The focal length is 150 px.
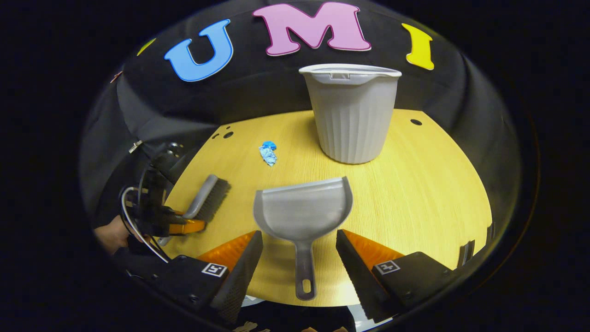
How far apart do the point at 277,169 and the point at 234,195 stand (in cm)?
13.9

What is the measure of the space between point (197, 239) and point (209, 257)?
290mm

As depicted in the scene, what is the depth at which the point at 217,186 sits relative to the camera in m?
0.33

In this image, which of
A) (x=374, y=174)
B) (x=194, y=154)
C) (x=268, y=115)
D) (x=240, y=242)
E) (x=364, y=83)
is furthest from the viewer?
(x=194, y=154)

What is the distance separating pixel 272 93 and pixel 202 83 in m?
0.32

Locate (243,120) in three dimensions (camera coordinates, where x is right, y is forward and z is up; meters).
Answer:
(-0.252, 0.647, 0.274)

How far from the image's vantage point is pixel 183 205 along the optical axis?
35.9 cm

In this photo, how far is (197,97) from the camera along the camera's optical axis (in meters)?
0.48

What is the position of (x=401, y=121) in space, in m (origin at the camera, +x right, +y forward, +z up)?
(0.412, 0.434, 0.216)

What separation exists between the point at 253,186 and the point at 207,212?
14.2 cm

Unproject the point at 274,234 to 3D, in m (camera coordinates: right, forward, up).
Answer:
(-0.039, 0.253, -0.138)

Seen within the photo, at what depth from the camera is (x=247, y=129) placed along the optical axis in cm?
60.1

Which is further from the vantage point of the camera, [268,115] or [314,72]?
[268,115]

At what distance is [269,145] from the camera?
17.31 inches

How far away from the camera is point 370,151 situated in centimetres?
30.4

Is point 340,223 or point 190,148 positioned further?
point 190,148

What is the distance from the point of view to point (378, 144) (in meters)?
0.29

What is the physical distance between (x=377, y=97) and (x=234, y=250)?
29.9 centimetres

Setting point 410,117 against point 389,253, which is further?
point 410,117

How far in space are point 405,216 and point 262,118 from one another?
0.69 m

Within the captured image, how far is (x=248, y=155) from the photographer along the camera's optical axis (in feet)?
1.52

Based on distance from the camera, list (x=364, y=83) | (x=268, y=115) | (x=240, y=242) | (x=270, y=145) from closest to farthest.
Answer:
(x=240, y=242) < (x=364, y=83) < (x=270, y=145) < (x=268, y=115)

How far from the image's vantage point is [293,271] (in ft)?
0.67
